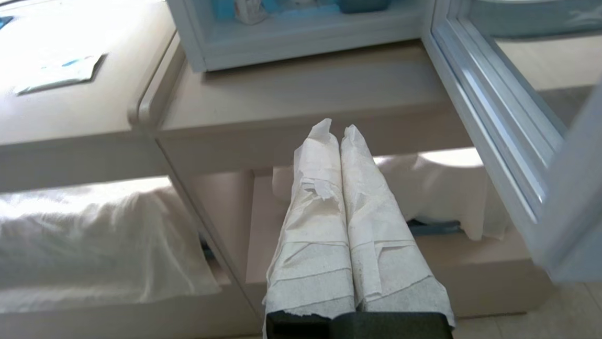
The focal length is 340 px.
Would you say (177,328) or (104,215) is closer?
(104,215)

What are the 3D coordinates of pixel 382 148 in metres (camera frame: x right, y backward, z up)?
(0.118, -0.490, 0.031)

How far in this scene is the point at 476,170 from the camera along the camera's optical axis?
666 mm

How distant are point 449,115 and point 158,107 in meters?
0.39

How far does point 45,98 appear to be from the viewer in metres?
0.54

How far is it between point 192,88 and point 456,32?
36.5 cm

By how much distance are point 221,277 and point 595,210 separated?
773mm

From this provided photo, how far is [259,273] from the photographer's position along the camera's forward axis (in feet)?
2.72

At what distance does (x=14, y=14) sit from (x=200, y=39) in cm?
67.3

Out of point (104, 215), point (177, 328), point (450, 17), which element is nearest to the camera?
point (450, 17)

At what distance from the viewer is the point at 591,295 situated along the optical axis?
1068mm

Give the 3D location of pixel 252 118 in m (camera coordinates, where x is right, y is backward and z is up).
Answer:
(-0.064, -0.444, 0.066)

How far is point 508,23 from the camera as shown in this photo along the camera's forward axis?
1.638 ft

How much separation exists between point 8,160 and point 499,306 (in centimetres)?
120.3

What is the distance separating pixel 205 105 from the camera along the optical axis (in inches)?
18.72

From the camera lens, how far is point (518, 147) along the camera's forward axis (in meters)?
0.28

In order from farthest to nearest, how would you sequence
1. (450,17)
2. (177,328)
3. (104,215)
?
(177,328)
(104,215)
(450,17)

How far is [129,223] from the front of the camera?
30.61 inches

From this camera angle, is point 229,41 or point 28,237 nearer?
point 229,41

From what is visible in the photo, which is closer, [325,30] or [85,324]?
[325,30]

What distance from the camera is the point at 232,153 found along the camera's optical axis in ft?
1.60

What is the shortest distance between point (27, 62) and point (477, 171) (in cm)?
87.8

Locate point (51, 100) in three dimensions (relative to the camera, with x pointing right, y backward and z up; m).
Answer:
(-0.385, -0.528, 0.106)
